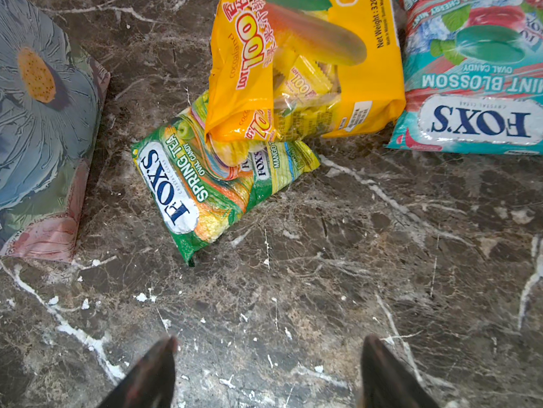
After rotating the frame by 180°, which direction from the green packet @ (206, 193), right or left, would you look to find the fruit candy packet @ (482, 49)?
left
Going sideways from the left border of the picture to the green packet @ (206, 193), would the path cross the fruit candy packet @ (482, 49)'s horizontal position?
no
